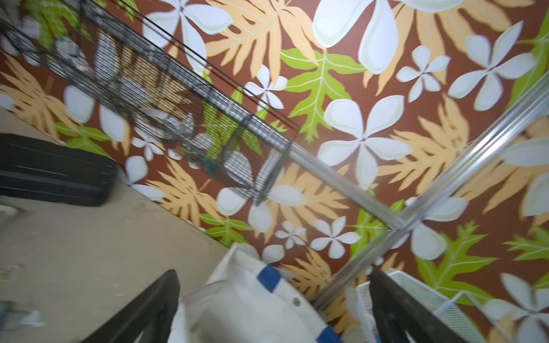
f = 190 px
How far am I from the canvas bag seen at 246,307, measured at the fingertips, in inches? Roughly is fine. 13
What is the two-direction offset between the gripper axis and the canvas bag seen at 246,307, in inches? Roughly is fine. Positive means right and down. [-2, 12]
